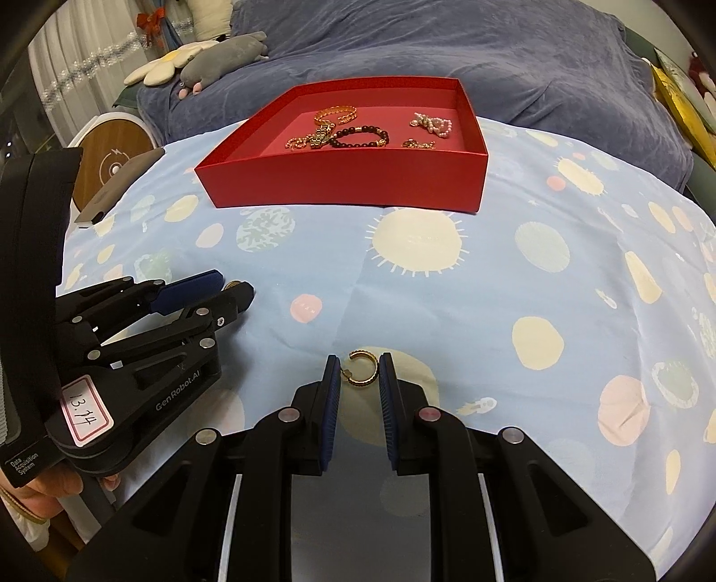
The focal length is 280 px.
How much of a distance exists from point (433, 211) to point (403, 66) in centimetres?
67.1

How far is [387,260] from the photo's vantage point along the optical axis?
0.17m

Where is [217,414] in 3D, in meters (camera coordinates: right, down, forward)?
(-0.079, 0.069, 0.128)

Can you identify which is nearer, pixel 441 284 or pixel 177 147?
pixel 441 284

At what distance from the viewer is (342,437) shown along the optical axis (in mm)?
118

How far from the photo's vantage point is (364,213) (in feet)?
0.66

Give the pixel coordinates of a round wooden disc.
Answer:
[114,156]

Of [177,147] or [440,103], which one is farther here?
[177,147]

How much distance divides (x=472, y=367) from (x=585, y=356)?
0.08 meters

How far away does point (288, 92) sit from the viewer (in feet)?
1.01

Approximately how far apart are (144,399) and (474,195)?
0.694ft

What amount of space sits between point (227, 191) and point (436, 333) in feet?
0.68

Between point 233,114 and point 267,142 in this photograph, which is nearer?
point 267,142

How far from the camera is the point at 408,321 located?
149mm

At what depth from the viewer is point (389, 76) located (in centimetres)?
28.7

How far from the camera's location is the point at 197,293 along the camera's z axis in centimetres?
15.8

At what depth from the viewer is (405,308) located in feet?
0.50

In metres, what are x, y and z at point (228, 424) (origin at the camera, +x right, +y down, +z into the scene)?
(-0.071, 0.072, 0.125)
